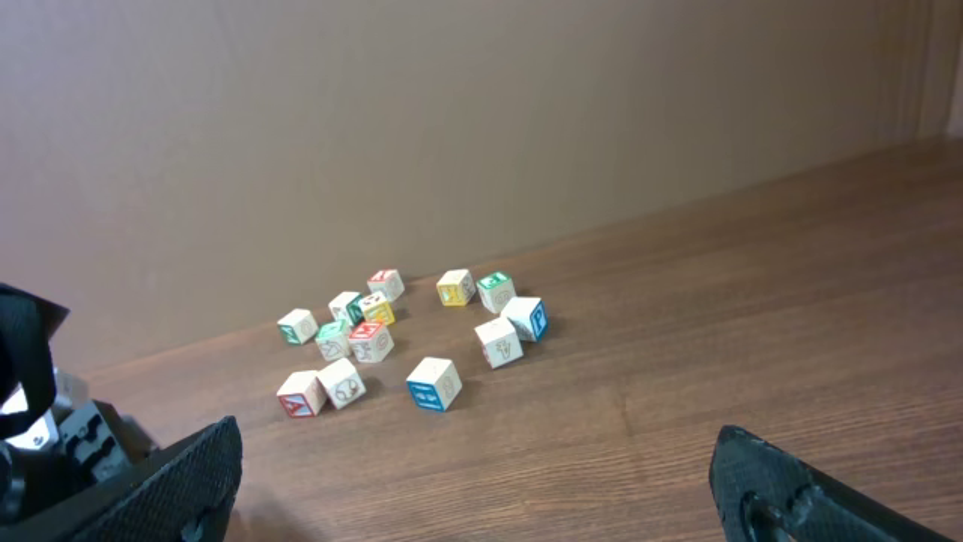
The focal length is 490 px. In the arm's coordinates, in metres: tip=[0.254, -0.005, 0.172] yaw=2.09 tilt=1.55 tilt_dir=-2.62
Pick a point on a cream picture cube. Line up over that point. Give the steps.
Cream picture cube: at (339, 377)
Going straight down, the gripper lands: below the picture
Offset right in the picture ≈ -0.177 m
Offset up in the picture ≈ 0.279 m
Picture right, in the arm's axes = (cos(yaw), sin(yaw)) = (cos(2.09), sin(2.09)) = (-0.496, 0.868)
Picture up, in the arm's axes = (-sin(yaw), cos(yaw)) = (-0.868, -0.496)
Move = offset right * picture right + offset up * picture up = -0.177 * (-0.496, 0.868) + 0.279 * (-0.868, -0.496) = (-0.154, -0.292) m
New position = tip + move = (0.254, -0.005) + (-0.154, -0.292) = (0.100, -0.297) m
Length of the move = sqrt((-0.154)^2 + (-0.292)^2) = 0.330 m
Lined up before moving (within 0.02 m)? 0.330 >= 0.02, so no
